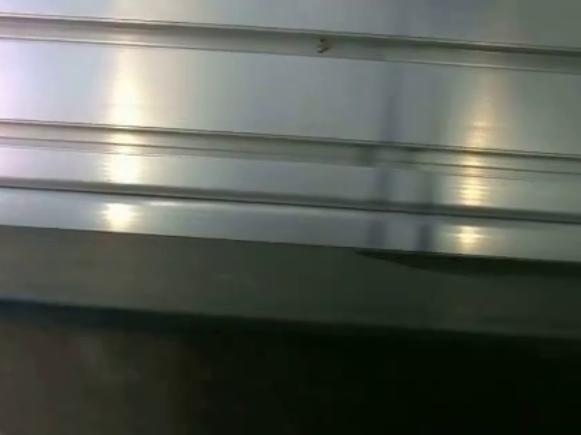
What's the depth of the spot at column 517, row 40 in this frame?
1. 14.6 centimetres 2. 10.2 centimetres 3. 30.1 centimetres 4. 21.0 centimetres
4. 21.0 centimetres

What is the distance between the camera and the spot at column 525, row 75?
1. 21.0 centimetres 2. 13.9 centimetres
1. 21.0 centimetres

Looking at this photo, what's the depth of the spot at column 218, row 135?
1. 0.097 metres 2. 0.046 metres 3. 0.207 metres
3. 0.207 metres

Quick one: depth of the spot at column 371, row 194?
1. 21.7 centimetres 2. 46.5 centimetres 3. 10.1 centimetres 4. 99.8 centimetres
1. 21.7 centimetres

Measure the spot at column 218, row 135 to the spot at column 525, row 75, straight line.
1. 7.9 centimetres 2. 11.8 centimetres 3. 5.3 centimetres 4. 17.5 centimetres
2. 11.8 centimetres

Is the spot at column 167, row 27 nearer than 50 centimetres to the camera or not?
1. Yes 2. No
1. Yes

